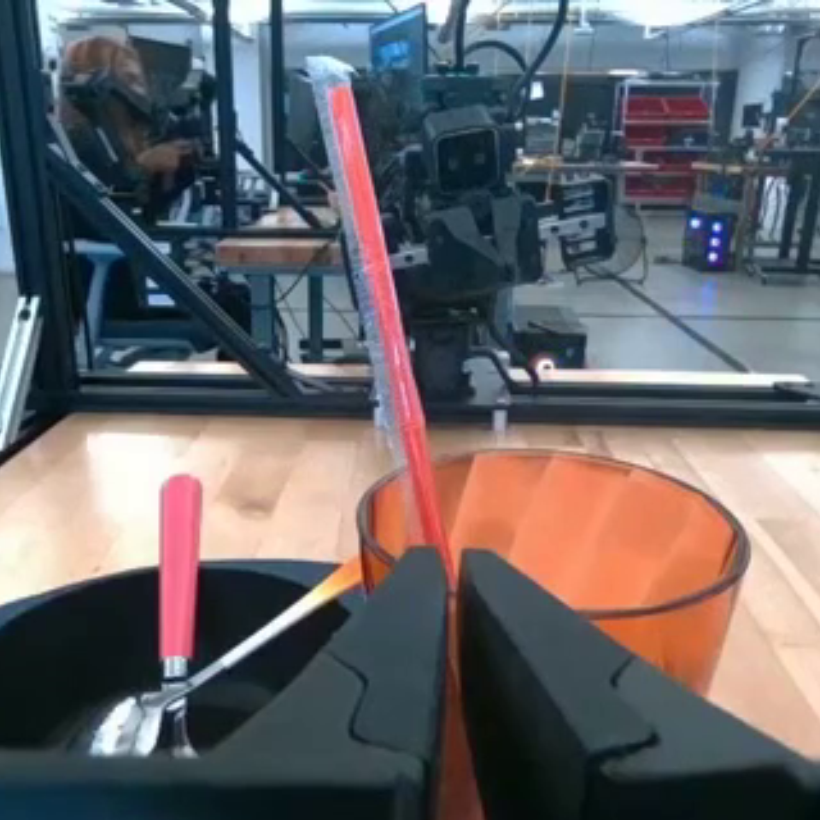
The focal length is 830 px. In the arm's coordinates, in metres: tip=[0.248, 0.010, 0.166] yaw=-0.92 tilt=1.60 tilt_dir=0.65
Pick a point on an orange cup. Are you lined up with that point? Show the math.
Orange cup: at (621, 539)
Spot straight below the gripper: below the picture
Error right in the picture ≈ 0.058 m
Error up in the picture ≈ 0.109 m
Picture right, in the arm's axes = (cos(yaw), sin(yaw)) = (cos(-0.92), sin(-0.92)) = (0.606, -0.796)
Picture up, in the arm's axes = (-sin(yaw), cos(yaw)) = (0.796, 0.606)
Move = error right × picture right + error up × picture up = 0.058 × (0.606, -0.796) + 0.109 × (0.796, 0.606) = (0.122, 0.020) m
Target = tip + move = (0.248, 0.010) + (0.122, 0.020) = (0.370, 0.030) m
Distance to move = √(0.122² + 0.020²) = 0.124 m
Lined up (within 0.02 m)? 0.124 ≥ 0.02, so no
